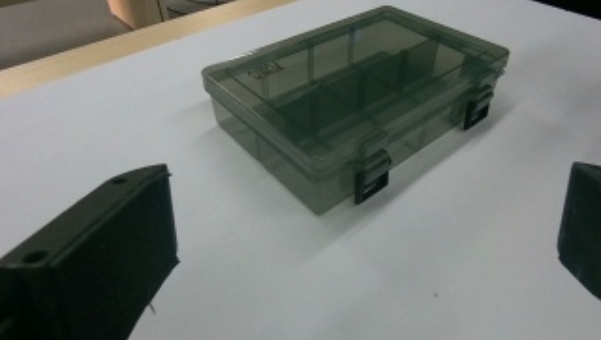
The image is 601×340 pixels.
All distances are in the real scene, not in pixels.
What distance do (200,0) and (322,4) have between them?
74.61 inches

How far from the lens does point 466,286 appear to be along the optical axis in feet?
0.712

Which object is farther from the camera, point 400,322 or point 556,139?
point 556,139

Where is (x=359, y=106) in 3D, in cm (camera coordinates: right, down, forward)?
(4.8, -5.1, 32.4)

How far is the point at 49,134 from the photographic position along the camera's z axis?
32.3cm

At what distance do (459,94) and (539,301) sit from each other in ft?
0.468

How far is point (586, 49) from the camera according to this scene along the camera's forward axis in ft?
1.334

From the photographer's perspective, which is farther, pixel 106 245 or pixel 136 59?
pixel 136 59

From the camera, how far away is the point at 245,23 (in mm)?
463

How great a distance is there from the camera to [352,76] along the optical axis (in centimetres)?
29.9

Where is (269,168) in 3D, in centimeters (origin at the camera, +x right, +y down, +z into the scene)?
(-2.0, -0.2, 28.1)

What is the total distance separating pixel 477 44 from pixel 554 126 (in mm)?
92

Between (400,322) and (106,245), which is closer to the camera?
(106,245)

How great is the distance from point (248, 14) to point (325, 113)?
0.291 metres

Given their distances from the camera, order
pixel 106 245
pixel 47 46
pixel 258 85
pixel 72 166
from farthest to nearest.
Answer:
pixel 47 46
pixel 258 85
pixel 72 166
pixel 106 245

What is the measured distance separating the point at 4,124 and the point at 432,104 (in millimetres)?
324

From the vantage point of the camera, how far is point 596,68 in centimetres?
37.9

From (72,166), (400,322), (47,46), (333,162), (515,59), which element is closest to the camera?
(400,322)

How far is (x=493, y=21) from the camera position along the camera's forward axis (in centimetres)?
46.0

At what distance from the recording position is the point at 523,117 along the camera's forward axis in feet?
1.062

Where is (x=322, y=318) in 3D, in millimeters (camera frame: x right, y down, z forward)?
(11, 74, 208)

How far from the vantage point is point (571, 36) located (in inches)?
16.90

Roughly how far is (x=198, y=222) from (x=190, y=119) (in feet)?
0.358
